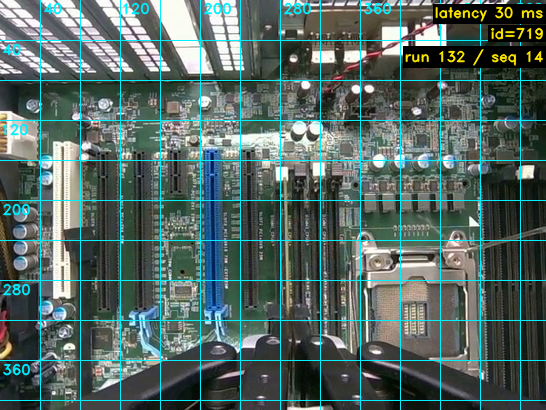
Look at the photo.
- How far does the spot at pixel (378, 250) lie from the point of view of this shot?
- About 0.195m.
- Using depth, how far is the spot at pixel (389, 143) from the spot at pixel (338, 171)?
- Estimated: 0.044m.
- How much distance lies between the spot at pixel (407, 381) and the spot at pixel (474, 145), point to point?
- I get 0.164m.
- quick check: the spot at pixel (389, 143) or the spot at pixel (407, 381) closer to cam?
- The spot at pixel (407, 381) is nearer the lens.
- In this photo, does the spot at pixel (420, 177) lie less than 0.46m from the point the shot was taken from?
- yes
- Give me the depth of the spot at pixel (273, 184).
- 0.198m, roughly.
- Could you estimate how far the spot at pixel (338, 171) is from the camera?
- I'd estimate 0.181m.
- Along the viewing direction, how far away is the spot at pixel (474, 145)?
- Its depth is about 0.201m.
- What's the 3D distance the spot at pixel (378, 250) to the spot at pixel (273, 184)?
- About 0.072m.
